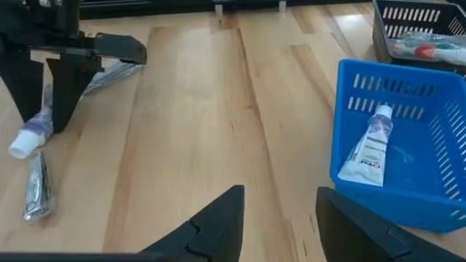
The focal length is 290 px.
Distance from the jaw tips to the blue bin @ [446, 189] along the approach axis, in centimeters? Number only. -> 11.5
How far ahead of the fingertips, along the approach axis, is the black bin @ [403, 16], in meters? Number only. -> 0.349
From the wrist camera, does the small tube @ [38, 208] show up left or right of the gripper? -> left
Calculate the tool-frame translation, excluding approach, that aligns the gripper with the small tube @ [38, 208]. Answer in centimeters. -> left 18.2, then down 6.7
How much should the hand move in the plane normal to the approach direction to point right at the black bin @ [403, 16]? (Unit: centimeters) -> right 19.1, then up 8.6
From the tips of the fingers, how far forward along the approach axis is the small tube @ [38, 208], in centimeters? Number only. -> 9.7
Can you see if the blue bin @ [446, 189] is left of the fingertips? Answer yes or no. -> no
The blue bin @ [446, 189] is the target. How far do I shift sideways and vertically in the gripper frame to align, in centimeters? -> right 14.4, then down 6.1
